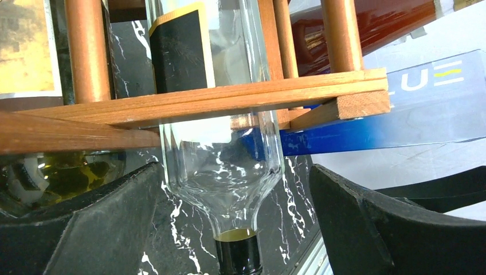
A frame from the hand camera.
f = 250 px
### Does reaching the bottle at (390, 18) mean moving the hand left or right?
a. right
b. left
a.

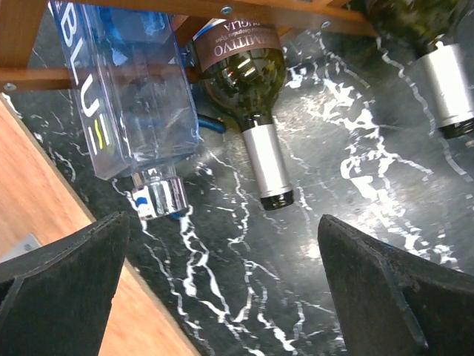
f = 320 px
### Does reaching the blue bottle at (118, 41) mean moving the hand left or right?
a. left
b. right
a.

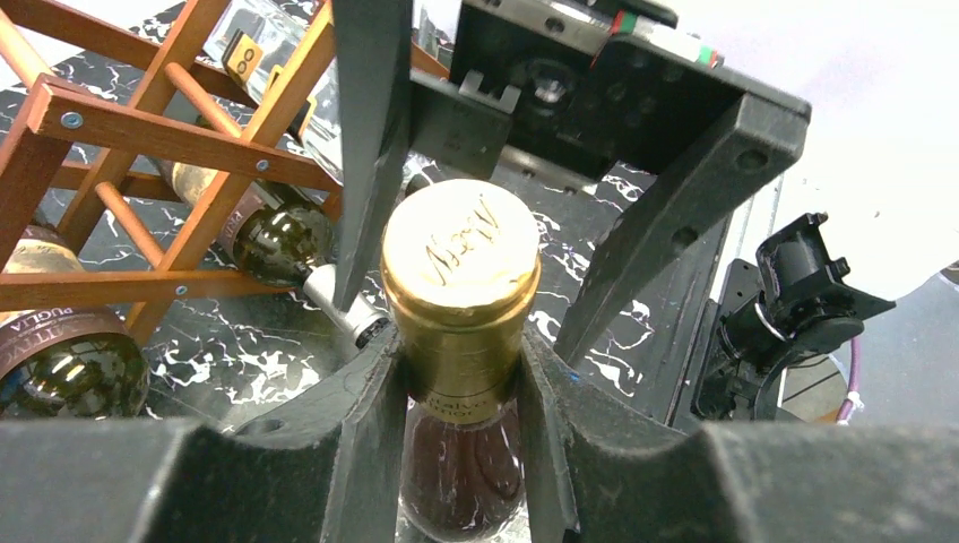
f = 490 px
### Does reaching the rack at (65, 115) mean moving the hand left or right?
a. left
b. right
a.

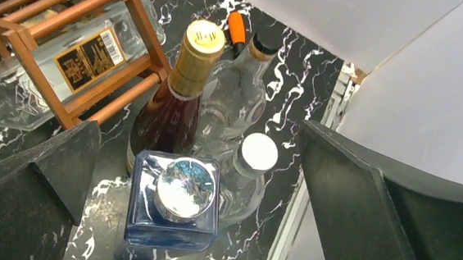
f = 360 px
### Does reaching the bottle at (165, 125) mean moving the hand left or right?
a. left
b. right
a.

